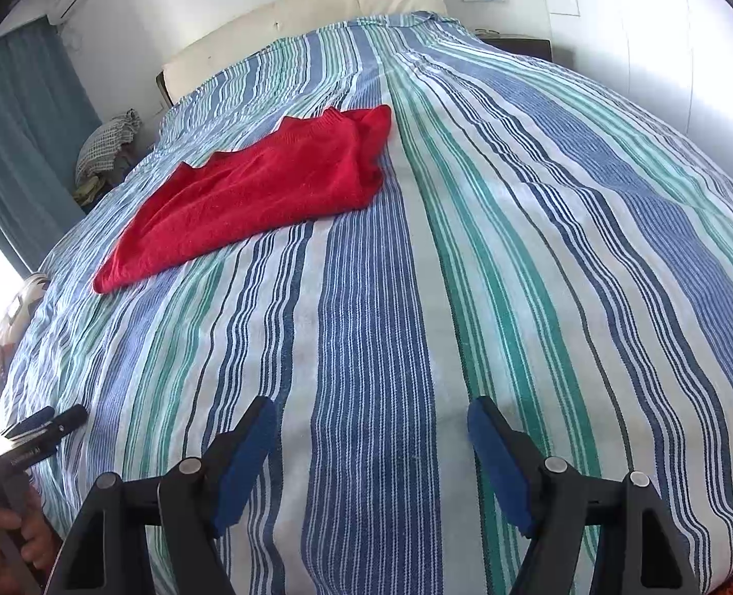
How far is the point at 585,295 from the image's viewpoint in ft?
0.418

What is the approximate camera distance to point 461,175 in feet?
0.728

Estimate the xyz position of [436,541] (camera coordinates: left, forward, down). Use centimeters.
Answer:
(-2.4, 8.5, 8.5)

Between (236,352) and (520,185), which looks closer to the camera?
(236,352)

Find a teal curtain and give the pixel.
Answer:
(17, 134)

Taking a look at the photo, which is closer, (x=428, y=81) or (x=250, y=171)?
(x=250, y=171)

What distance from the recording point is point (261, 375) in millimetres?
152

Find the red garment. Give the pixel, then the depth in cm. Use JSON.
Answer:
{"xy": [259, 191], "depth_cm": 27.2}

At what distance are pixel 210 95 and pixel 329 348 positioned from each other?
166.2cm

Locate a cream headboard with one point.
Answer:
(305,21)

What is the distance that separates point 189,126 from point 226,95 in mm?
233

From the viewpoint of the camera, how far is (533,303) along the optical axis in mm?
134

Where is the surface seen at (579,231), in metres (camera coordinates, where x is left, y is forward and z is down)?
(-0.123, 0.151, -0.041)

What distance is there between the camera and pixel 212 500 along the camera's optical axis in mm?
58

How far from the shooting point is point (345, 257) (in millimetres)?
190

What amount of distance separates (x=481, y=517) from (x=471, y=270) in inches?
4.61

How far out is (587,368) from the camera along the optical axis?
0.352 feet

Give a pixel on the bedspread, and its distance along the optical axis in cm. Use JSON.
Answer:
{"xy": [470, 273], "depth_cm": 15.7}

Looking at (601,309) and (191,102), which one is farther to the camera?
(191,102)

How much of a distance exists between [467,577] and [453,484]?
38 mm

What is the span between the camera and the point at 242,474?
75 mm
